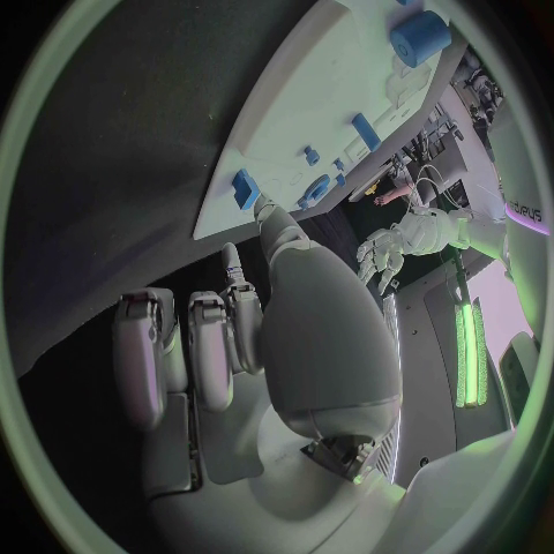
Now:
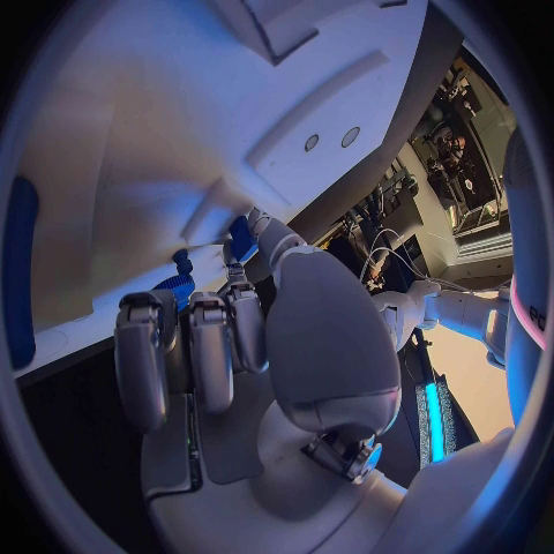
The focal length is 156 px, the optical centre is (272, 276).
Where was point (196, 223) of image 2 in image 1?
[353, 147]
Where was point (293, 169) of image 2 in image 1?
[384, 129]
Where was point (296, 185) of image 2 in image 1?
[381, 135]
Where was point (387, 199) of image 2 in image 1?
[432, 142]
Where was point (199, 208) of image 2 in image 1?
[355, 141]
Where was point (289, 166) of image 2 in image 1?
[383, 128]
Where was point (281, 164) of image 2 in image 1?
[382, 128]
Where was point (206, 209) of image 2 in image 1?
[358, 142]
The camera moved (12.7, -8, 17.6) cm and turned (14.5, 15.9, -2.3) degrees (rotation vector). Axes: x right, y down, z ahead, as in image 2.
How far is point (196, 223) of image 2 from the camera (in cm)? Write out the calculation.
Match in image 1: (353, 147)
Lens distortion: too large to triangulate
Estimated depth ≈ 9.9 cm
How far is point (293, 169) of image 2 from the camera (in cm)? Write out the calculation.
Match in image 1: (384, 129)
Lens distortion: too large to triangulate
Estimated depth ≈ 11.1 cm
